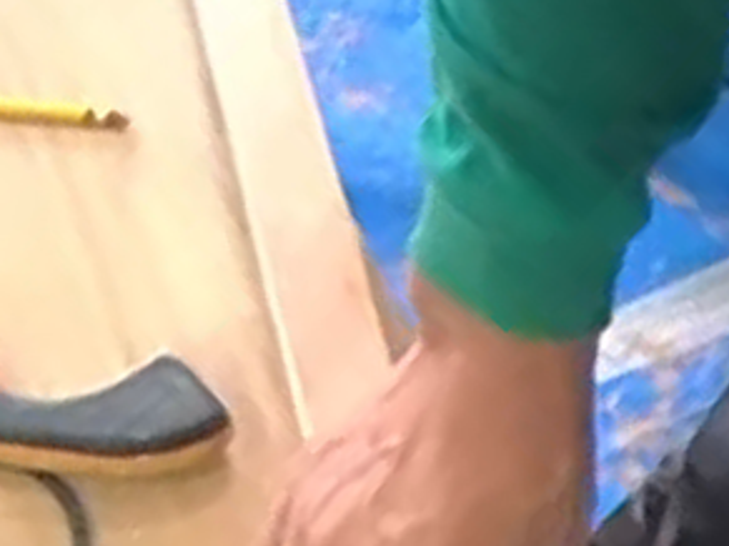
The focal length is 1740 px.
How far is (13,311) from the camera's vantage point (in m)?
0.700

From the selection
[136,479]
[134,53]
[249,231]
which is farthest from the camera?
[134,53]

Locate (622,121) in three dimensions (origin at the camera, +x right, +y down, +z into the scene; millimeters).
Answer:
(76, -45, 514)

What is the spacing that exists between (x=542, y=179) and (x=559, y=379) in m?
0.074

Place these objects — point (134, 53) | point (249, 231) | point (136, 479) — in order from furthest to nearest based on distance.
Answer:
point (134, 53) > point (249, 231) > point (136, 479)

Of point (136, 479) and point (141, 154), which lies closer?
point (136, 479)

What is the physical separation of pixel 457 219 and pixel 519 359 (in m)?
0.054

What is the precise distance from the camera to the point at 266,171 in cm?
72.6

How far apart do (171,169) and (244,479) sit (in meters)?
0.149

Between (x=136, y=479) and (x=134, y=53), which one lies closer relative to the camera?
(x=136, y=479)

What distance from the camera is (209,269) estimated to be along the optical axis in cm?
72.9

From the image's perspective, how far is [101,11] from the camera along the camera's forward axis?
0.980 m

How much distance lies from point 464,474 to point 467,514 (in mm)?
12

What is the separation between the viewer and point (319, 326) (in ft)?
2.215

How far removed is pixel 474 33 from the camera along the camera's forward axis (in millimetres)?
510

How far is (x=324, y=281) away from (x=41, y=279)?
0.119m

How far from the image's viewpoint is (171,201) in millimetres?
744

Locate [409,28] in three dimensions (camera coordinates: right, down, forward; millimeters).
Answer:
(42, -230, 1625)

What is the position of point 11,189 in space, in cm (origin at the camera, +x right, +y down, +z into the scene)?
(-15.0, -3.6, 73.4)

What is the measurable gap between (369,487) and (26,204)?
0.795 feet

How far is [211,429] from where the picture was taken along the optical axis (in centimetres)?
66.5

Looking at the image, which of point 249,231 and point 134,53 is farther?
point 134,53

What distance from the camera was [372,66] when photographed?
1607 mm
